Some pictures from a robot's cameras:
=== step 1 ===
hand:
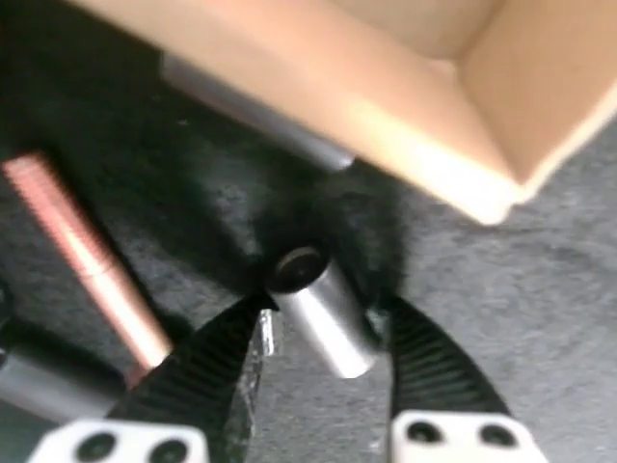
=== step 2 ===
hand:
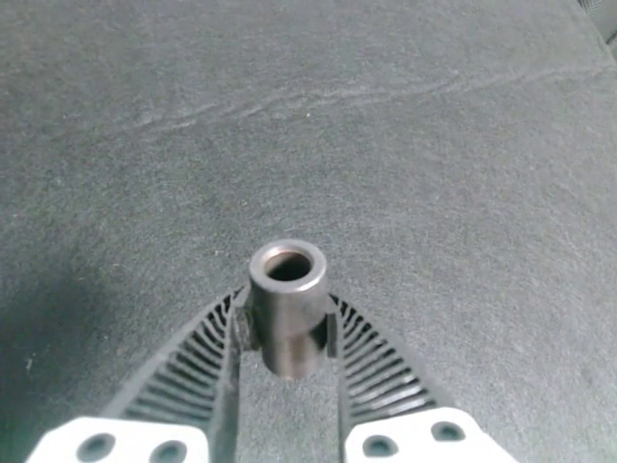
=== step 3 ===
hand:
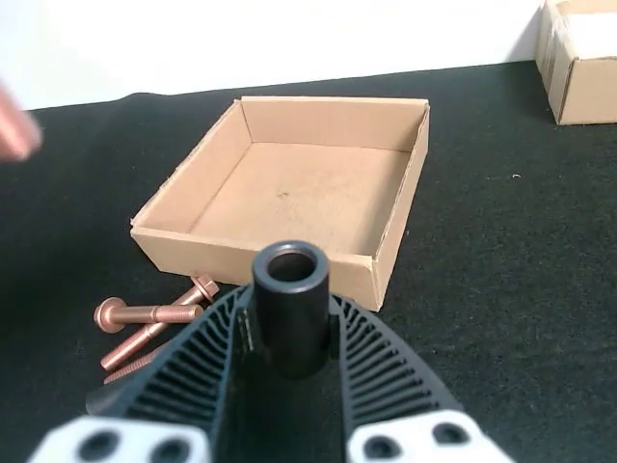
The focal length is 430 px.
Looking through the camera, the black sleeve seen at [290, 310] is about 110 millimeters away.
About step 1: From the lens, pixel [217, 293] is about 122 millimeters away.
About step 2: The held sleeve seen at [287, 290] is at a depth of 109 millimeters.
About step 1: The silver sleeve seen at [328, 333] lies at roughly 111 millimeters from the camera.
